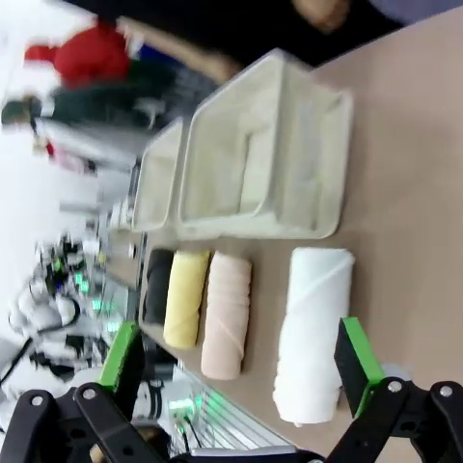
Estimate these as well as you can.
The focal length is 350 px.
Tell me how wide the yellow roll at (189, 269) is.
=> 3.0 inches
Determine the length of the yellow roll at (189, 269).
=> 8.6 inches
